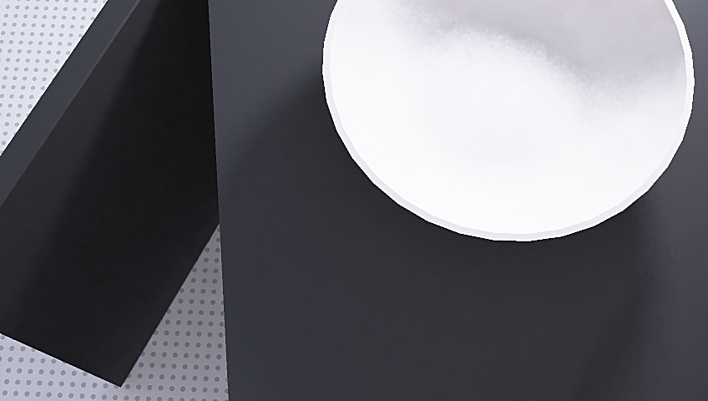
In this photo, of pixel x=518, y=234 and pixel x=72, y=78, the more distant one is pixel x=72, y=78.
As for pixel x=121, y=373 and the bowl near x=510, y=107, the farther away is pixel x=121, y=373.
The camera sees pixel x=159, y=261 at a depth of 25.3 inches.
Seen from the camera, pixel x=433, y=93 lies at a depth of 16.4 inches.
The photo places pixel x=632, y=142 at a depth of 15.4 inches.
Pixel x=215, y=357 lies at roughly 27.7 inches from the camera.
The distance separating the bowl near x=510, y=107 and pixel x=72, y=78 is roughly 8.0 inches.
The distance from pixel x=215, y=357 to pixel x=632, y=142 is 16.3 inches.
